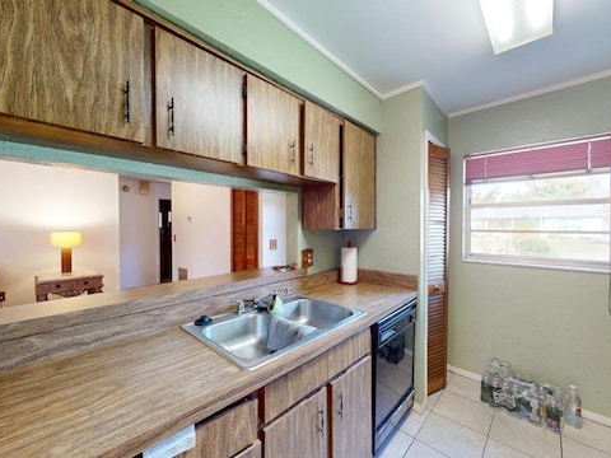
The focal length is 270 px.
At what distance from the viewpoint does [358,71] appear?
6.27 ft

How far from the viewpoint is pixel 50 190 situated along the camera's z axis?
10.3 ft

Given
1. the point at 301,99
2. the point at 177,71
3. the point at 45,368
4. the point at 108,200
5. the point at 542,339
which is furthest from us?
the point at 108,200

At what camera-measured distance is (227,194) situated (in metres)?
3.22

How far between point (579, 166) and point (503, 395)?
5.79 ft

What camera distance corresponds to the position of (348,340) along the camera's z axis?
1.35 metres

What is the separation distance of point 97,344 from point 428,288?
210cm

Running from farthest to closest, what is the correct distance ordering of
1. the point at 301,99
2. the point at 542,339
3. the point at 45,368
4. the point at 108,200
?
the point at 108,200
the point at 542,339
the point at 301,99
the point at 45,368

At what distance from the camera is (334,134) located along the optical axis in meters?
1.87

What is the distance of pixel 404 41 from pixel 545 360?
250cm

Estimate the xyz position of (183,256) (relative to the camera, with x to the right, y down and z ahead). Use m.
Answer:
(-1.88, 0.42, 4.14)

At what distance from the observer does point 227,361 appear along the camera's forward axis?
3.22ft

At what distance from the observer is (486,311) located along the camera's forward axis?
2380 mm

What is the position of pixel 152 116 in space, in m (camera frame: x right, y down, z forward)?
(-0.58, -0.43, 1.01)

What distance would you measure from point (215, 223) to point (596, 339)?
11.9 feet

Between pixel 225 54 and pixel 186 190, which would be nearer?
pixel 225 54

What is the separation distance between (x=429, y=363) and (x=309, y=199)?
163cm

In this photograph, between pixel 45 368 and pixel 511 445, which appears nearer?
pixel 45 368

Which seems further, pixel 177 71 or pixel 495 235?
pixel 495 235

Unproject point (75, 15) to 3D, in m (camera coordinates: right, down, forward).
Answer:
(-0.71, -0.66, 0.82)

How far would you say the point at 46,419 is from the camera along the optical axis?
2.20 feet

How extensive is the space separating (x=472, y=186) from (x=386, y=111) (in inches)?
40.9

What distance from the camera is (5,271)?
280 centimetres
